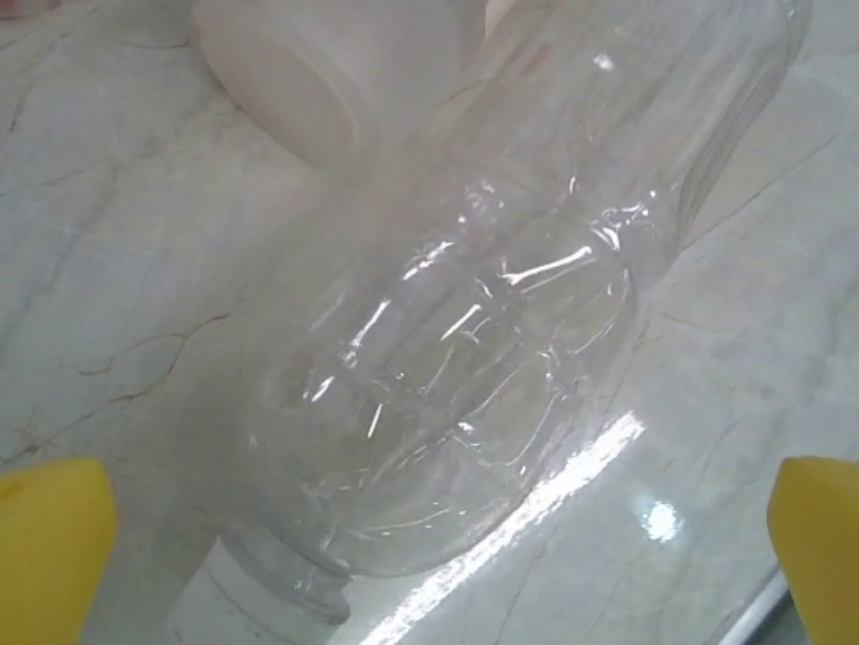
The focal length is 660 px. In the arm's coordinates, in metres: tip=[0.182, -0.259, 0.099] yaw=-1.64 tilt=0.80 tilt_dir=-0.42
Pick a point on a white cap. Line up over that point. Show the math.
White cap: pixel (329, 34)
Where the gripper would land: (335, 470)
Error right in the image ≈ -0.014 m
Error up in the image ≈ 0.088 m
Image right, in the arm's axes = (cos(yaw), sin(yaw)) = (cos(-1.64), sin(-1.64)) = (-0.069, -0.998)
Image up, in the arm's axes = (-sin(yaw), cos(yaw)) = (0.998, -0.069)
Move = error right × image right + error up × image up = -0.014 × (-0.069, -0.998) + 0.088 × (0.998, -0.069) = (0.089, 0.008) m
New position = tip + move = (0.182, -0.259) + (0.089, 0.008) = (0.271, -0.251) m
Length of the move = √(0.089² + 0.008²) = 0.089 m
Lined up before moving (within 0.02 m)? 0.089 ≥ 0.02, so no
